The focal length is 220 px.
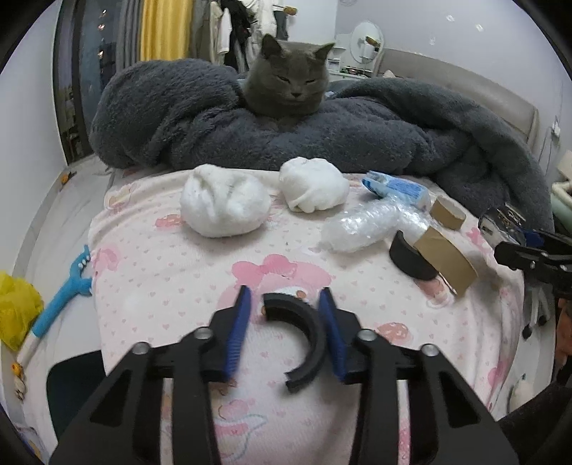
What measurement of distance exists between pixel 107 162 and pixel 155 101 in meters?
0.136

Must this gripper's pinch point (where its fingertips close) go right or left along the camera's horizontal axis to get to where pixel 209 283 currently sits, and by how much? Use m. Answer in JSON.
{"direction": "left", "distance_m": 0.045}

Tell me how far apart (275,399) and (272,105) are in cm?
32.2

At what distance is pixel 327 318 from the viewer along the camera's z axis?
100 mm

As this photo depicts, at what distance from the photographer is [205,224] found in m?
0.140

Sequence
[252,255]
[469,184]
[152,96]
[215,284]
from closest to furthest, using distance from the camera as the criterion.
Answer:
[215,284] < [252,255] < [152,96] < [469,184]

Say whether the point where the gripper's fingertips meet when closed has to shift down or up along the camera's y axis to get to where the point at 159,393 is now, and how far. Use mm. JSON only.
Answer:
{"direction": "down", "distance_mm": 25}

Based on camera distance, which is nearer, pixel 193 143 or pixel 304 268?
pixel 304 268

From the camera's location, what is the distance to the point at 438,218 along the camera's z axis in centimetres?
21.3

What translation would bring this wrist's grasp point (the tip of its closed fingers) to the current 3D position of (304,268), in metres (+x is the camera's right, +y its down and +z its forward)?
(0.013, -0.014, 0.012)

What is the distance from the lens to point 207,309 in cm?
11.4

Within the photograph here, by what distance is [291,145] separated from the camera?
0.252 m

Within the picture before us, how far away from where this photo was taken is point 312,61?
219 mm

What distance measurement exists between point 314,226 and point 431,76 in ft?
6.467

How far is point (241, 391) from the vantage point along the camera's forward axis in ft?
0.272

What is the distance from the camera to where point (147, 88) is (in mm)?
171

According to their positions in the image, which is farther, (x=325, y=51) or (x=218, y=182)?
(x=325, y=51)

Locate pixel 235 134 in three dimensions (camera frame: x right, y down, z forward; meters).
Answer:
(-0.058, -0.122, 0.237)

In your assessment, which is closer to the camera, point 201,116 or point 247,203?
point 247,203

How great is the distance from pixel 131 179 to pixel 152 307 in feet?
0.680

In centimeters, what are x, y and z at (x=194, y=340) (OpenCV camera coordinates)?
(-3.5, 4.0, 7.3)

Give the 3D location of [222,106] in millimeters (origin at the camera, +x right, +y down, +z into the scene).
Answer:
(-77, -163, 234)

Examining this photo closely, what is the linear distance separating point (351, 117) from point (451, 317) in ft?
0.939

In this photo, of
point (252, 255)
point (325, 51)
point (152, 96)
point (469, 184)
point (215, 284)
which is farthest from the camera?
point (469, 184)

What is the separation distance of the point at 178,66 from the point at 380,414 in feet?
1.081

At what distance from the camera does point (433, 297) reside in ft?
0.417

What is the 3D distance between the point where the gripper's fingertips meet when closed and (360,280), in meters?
0.051
